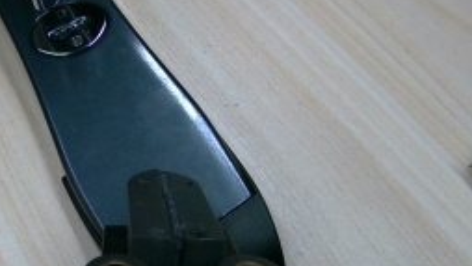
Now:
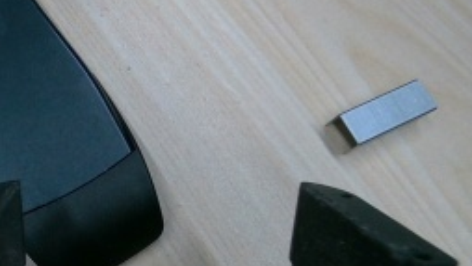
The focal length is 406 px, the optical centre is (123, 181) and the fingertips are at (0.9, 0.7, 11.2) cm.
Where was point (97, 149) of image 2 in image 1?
[215, 192]
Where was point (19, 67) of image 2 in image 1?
[129, 107]
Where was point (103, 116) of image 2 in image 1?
[218, 157]
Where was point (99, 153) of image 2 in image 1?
[217, 196]
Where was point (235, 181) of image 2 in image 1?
[363, 227]
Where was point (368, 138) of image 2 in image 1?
out of view
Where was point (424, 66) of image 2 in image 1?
out of view
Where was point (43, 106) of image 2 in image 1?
[155, 146]
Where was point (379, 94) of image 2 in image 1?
out of view
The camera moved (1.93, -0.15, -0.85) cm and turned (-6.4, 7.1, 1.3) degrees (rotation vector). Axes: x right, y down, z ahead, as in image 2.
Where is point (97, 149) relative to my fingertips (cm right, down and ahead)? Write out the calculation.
In image 1: (215, 192)
Lens distortion: small
Corrected for the turn = (215, 192) rotated by (6.4, -7.1, -1.3) degrees = (163, 145)
Shift in x = 163 - 97 = 66 px
Pixels from centre = 163 - 123 = 40 px
Depth = (focal length * move right - pixels from centre * move ahead) / shift = (406 * 1.93 - 40 * (-0.85)) / 66 = (783.58 - (-34)) / 66 = 817.58 / 66 = 12.4 cm
Right of the camera = (x - centre x) * depth / focal length = (97 - 123) * 12.4 / 406 = -0.8 cm
Down from the camera = (y - centre y) * depth / focal length = (149 - 181) * 12.4 / 406 = -1.0 cm
Offset = (right, down, depth) - fingertips = (-0.8, -1.0, 12.4) - (0.9, 0.7, 11.2) = (-1.7, -1.7, 1.2) cm
If I closed now, would that point be between the fingertips? no
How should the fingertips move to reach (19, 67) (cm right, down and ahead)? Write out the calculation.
In image 1: (129, 107)
Lens distortion: small
Corrected for the turn = (129, 107) rotated by (6.4, -7.1, -1.3) degrees = (76, 59)
Shift in x = 76 - 19 = 57 px
Pixels from centre = 76 - 123 = -47 px
Depth = (focal length * move right - pixels from centre * move ahead) / shift = (406 * 1.93 - (-47) * (-0.85)) / 57 = (783.58 - 39.95) / 57 = 743.63 / 57 = 13.0 cm
Right of the camera = (x - centre x) * depth / focal length = (19 - 123) * 13.0 / 406 = -3.3 cm
Down from the camera = (y - centre y) * depth / focal length = (67 - 181) * 13.0 / 406 = -3.7 cm
Offset = (right, down, depth) - fingertips = (-3.3, -3.7, 13.0) - (0.9, 0.7, 11.2) = (-4.2, -4.4, 1.8) cm
If I closed now, would that point be between the fingertips? no
